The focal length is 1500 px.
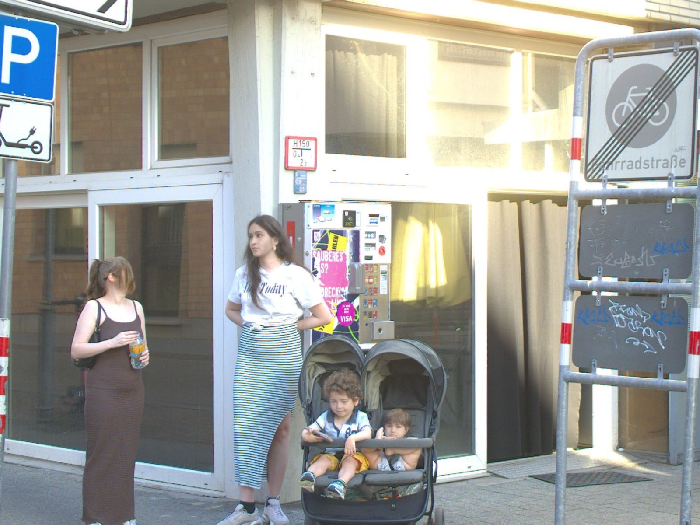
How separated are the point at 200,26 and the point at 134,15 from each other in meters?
1.53

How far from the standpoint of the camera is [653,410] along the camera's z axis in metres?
11.2

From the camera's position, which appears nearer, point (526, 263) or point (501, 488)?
point (501, 488)

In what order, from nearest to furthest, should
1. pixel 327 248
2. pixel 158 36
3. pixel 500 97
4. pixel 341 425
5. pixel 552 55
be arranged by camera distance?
pixel 341 425
pixel 327 248
pixel 158 36
pixel 552 55
pixel 500 97

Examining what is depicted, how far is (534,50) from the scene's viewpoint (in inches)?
419

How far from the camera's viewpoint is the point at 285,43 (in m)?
8.93

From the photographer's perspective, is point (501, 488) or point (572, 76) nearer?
point (501, 488)

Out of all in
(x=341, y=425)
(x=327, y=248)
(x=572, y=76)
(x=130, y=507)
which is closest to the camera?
(x=341, y=425)

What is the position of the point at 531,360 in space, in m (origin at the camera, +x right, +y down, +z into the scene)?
(1.32, 0.71, 10.90)

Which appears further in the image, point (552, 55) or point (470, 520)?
point (552, 55)

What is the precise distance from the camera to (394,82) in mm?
26540

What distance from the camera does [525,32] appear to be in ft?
33.3

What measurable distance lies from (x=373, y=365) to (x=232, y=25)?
274cm

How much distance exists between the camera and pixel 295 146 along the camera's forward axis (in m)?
8.96

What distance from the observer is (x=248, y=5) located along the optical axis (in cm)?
896

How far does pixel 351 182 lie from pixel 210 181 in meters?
0.93

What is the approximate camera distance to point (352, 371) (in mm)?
8024

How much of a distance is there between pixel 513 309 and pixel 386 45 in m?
2.22

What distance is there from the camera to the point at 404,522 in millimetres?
7394

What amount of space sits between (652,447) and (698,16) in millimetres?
3188

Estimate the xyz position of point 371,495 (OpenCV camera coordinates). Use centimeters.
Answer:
(11, 114, 740)

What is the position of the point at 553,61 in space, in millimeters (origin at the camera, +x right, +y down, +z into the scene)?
(1466, -1445, 10822)

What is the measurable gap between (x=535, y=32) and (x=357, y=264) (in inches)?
92.5
